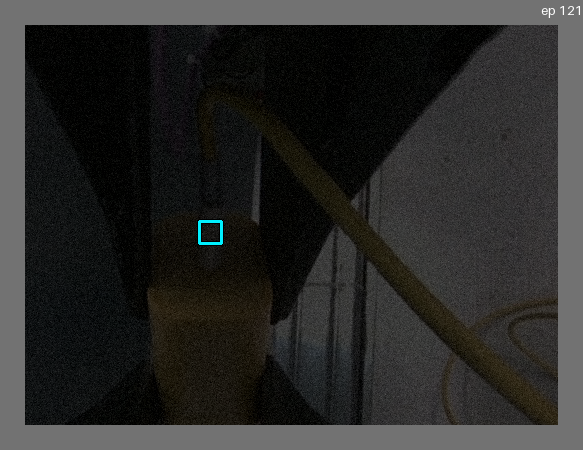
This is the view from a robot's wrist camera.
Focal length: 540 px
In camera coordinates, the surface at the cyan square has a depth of 5 in.
